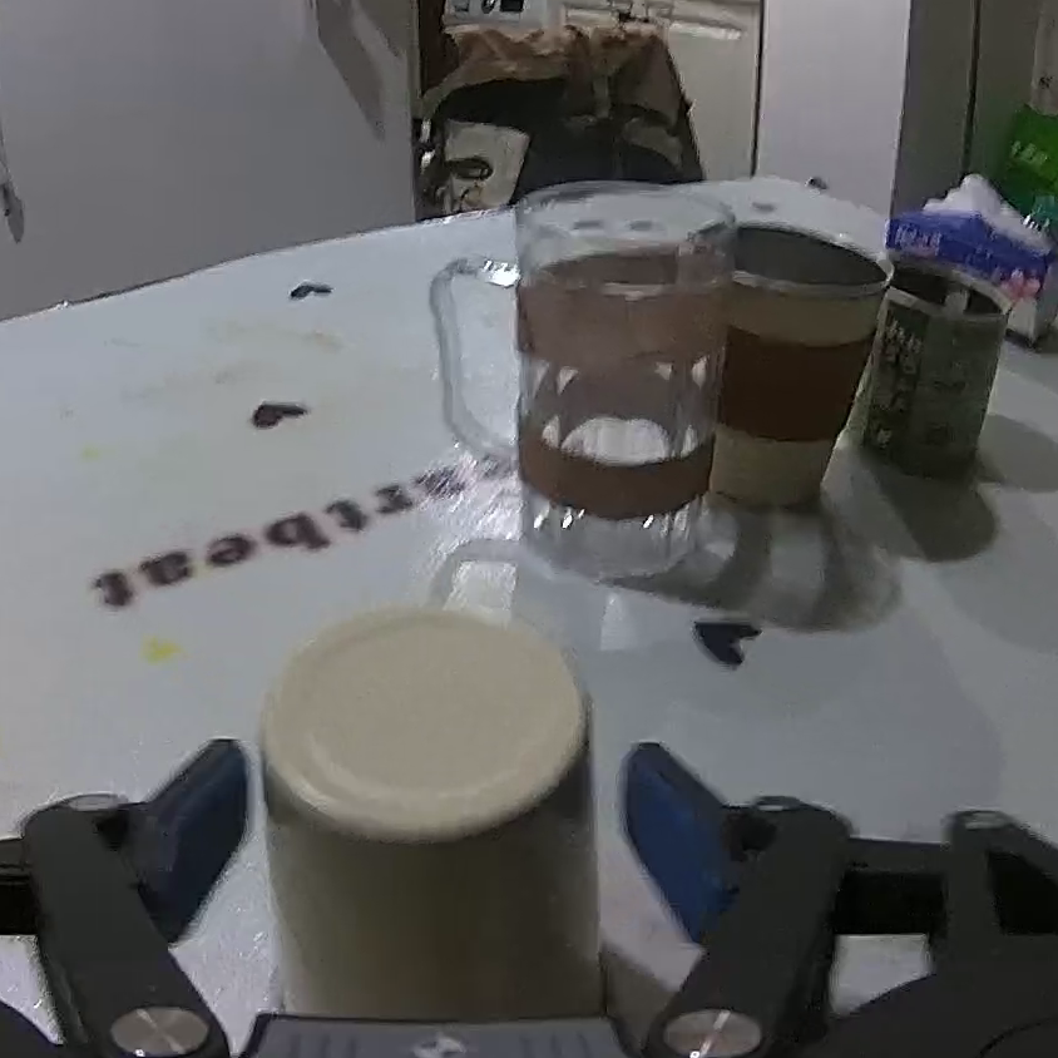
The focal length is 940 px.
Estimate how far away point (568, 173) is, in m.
1.342
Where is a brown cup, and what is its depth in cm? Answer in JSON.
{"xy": [804, 292], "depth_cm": 31.0}
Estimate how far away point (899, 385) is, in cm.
37.9
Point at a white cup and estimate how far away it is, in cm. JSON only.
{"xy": [428, 745], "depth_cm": 13.0}
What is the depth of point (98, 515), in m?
0.391
